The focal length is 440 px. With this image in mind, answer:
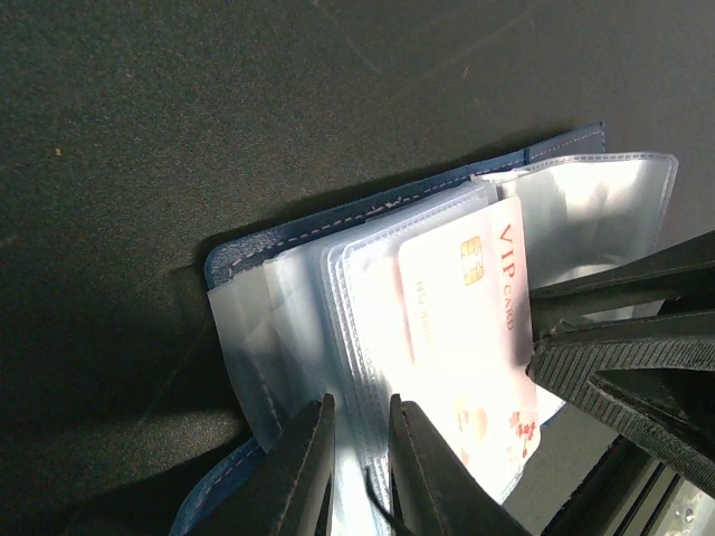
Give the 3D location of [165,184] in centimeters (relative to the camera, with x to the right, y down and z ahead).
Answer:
(-3.4, -1.5, 7.8)

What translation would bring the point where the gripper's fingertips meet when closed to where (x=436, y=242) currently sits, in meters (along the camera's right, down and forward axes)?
(0.017, -0.040, 0.006)

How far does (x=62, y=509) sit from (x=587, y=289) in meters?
0.14

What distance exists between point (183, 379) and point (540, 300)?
107mm

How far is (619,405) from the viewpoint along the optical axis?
12.2cm

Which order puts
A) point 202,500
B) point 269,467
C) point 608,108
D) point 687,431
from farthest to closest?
point 608,108, point 687,431, point 202,500, point 269,467

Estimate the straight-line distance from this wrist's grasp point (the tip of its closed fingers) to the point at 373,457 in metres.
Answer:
0.01

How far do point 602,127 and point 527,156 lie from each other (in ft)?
0.20

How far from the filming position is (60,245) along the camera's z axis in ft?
0.23

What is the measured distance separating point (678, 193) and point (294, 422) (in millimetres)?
269

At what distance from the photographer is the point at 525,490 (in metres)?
0.17

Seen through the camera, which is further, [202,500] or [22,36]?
[202,500]

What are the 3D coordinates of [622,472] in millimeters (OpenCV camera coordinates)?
(150, 114, 246)

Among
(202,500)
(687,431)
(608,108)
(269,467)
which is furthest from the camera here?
(608,108)

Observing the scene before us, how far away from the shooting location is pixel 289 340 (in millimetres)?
88

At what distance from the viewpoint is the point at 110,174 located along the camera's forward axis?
0.07 m

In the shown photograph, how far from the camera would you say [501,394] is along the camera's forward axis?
0.405ft

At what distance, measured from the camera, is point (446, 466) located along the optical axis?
6.3 cm

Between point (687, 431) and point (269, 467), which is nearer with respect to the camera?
point (269, 467)

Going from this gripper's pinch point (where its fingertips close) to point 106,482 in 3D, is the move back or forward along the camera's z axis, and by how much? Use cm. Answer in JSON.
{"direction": "back", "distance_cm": 1.9}

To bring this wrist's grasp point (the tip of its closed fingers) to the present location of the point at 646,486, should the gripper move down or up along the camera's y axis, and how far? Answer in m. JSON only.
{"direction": "down", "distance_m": 0.096}

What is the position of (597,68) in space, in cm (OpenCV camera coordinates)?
(9.6, -8.1, 17.4)

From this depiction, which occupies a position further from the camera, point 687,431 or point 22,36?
point 687,431

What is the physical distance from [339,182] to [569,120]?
111 mm

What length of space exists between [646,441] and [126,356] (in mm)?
136

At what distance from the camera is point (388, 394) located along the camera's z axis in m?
0.10

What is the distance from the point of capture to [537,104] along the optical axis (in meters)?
0.15
